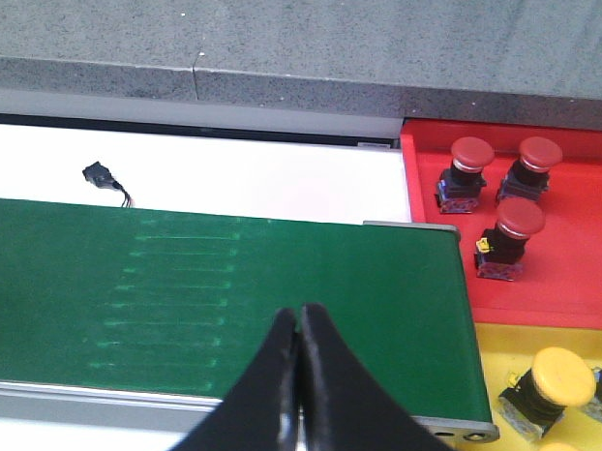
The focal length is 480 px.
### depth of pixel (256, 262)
about 14.2 inches

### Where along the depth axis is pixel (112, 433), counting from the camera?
about 13.6 inches

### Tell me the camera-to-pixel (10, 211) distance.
about 15.0 inches

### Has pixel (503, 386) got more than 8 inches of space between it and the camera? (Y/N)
Y

